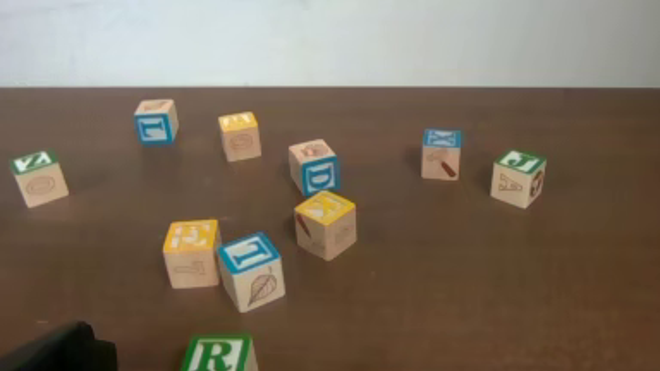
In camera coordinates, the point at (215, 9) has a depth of 0.596 metres.
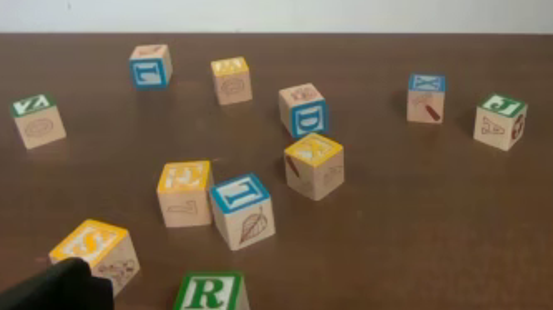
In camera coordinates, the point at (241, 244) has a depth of 0.349 metres.
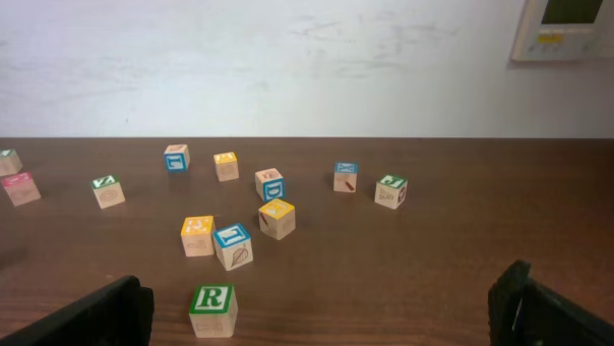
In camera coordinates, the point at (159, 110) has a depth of 0.614 metres.
